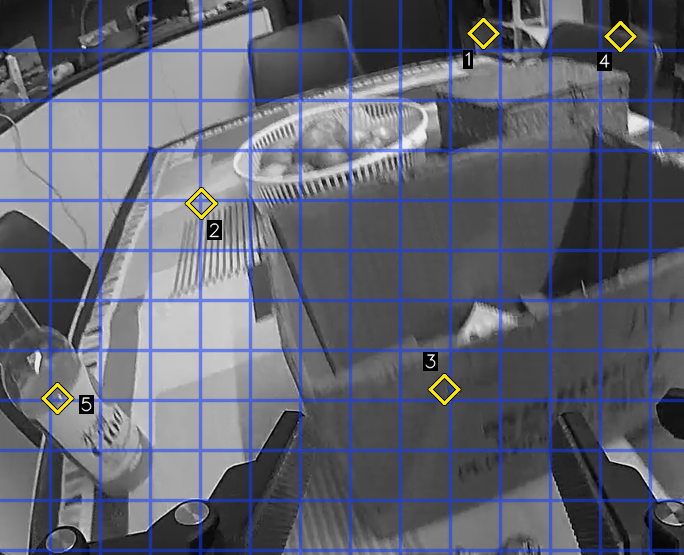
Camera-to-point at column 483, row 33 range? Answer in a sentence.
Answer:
The camera sees the point at column 483, row 33 at a depth of 2150 millimetres.
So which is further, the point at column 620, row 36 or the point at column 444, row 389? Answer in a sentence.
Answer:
Of the point at column 620, row 36 and the point at column 444, row 389, the one sitting further away is the point at column 620, row 36.
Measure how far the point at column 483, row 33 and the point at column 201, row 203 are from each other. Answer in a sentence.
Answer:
From the point at column 483, row 33 to the point at column 201, row 203 it is 2025 millimetres.
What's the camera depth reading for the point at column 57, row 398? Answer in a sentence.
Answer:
Seen from the camera, the point at column 57, row 398 lies at a depth of 282 millimetres.
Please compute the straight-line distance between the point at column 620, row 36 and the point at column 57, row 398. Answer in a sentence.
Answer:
distance from the point at column 620, row 36 to the point at column 57, row 398 is roughly 997 millimetres
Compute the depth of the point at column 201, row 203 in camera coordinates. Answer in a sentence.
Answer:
The camera's distance to the point at column 201, row 203 comes out to 742 millimetres.
